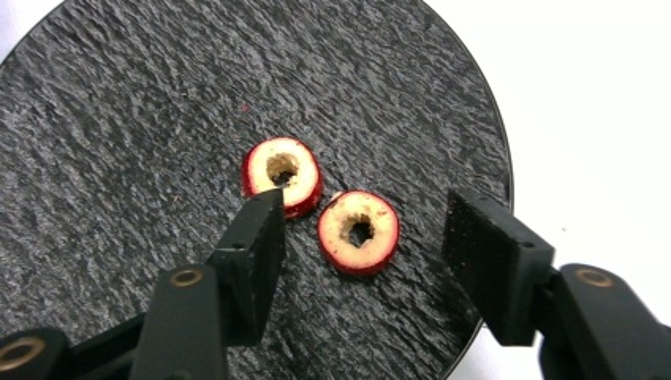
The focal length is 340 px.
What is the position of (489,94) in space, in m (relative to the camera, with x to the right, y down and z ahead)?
(0.060, -0.038, 0.133)

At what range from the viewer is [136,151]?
14.2 centimetres

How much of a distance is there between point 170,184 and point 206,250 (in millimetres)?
32

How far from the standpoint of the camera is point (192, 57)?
149mm

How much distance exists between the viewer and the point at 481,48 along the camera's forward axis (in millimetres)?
164

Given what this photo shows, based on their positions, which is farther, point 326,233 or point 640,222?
point 640,222

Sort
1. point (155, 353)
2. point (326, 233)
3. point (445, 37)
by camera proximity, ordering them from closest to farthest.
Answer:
point (155, 353) < point (326, 233) < point (445, 37)

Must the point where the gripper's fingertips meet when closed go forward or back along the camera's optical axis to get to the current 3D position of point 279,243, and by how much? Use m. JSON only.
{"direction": "back", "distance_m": 0.020}

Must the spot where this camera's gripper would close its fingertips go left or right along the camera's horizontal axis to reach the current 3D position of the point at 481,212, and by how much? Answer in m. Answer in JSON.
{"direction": "right", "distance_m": 0.027}

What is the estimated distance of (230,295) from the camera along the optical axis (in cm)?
6.9

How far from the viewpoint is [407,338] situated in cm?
11.7

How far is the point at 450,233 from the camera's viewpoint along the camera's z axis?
9.8 centimetres

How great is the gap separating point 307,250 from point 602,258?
0.401 ft

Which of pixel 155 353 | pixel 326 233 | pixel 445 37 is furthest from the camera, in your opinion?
pixel 445 37

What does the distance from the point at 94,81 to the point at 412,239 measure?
0.480 ft

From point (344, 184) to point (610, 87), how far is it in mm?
135

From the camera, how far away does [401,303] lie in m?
0.122

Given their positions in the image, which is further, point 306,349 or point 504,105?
point 504,105

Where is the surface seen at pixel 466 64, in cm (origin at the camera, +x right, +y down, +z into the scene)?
(5.3, -5.1, 13.6)

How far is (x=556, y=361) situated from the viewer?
0.211ft

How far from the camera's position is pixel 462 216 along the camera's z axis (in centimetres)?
9.2

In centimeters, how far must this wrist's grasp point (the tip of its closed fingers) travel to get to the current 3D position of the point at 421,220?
2.9

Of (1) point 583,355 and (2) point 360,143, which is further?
(2) point 360,143

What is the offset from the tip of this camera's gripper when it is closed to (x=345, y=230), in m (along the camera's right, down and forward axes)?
(-0.005, 0.005, 0.007)

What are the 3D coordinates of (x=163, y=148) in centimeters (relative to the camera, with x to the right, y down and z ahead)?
(-7.1, -1.8, 14.3)

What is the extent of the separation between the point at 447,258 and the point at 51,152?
15.8cm
